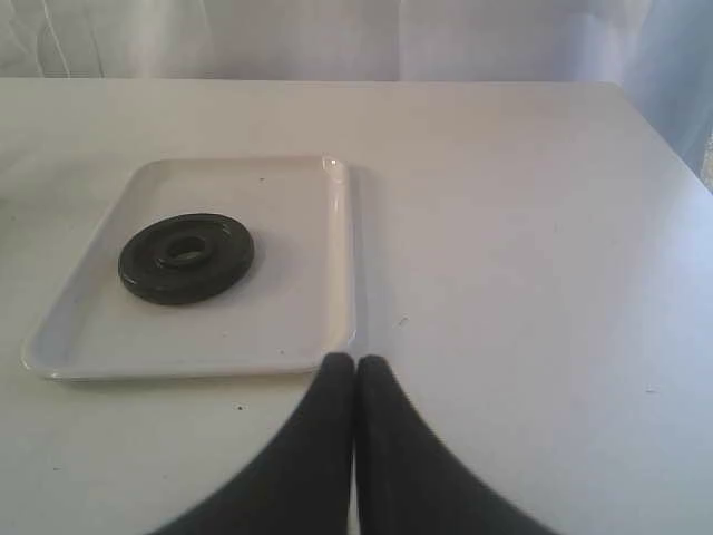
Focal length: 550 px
camera depth of the point at 234,505 - 2.5 inches
which farther the point at 667,146 or the point at 60,234 - the point at 667,146
the point at 150,443 depth - 11.8 inches
3D distance between the point at 667,146 and the point at 60,234 - 22.5 inches
farther of the point at 153,408 and the point at 160,211 - the point at 160,211
measured depth of the point at 277,242 - 17.4 inches
the point at 234,505–the point at 277,242 distance - 15.0 inches
